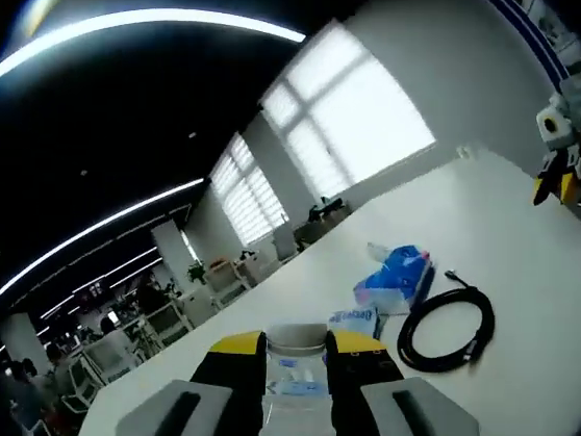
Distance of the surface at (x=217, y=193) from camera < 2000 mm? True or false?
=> False
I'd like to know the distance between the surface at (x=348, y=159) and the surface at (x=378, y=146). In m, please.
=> roughly 0.366 m
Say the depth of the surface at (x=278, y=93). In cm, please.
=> Its depth is about 233.0 cm.
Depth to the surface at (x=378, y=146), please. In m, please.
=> I'd say 1.784 m.
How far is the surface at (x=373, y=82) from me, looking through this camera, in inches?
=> 60.8 in from the camera.
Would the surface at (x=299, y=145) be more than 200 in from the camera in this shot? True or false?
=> False
